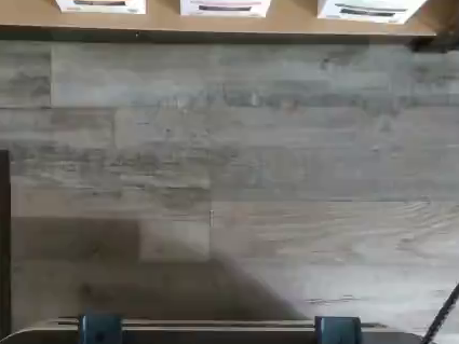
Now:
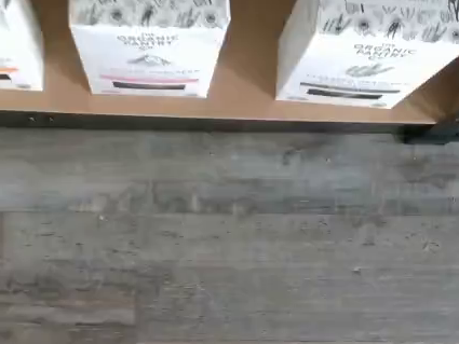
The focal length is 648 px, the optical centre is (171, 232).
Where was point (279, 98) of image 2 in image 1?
[319, 16]
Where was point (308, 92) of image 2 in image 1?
[341, 11]
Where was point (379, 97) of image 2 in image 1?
[393, 15]
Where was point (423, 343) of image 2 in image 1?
[423, 202]
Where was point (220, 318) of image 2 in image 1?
[272, 184]
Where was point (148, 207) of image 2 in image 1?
[219, 103]
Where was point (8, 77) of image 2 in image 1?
[124, 3]
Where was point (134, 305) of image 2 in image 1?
[209, 175]
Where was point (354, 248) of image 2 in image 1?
[374, 132]
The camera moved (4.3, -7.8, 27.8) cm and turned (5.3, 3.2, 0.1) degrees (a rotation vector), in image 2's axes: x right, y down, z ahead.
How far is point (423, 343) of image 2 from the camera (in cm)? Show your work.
In image 1: (423, 202)
Lens distortion: small
With the camera's turn undone = (423, 202) rotated by (-5.3, -3.2, -0.1) degrees = (382, 262)
Disparity in y = 262 − 343 = -81 px
Pixels from centre = 262 − 232 = 30 px
Depth = (focal length × move down − pixels from centre × move ahead) / disparity = (648 × (-7.8) − 30 × 27.8) / (-81) = (-5054.4 − 834) / (-81) = -5888.4 / (-81) = 72.7 cm
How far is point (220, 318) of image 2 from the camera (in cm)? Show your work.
In image 1: (272, 184)
Lens distortion: small
With the camera's turn undone = (272, 184) rotated by (-5.3, -3.2, -0.1) degrees = (235, 244)
Disparity in y = 244 − 318 = -74 px
Pixels from centre = 244 − 232 = 12 px
Depth = (focal length × move down − pixels from centre × move ahead) / disparity = (648 × (-7.8) − 12 × 27.8) / (-74) = (-5054.4 − 333.6) / (-74) = -5388 / (-74) = 72.8 cm
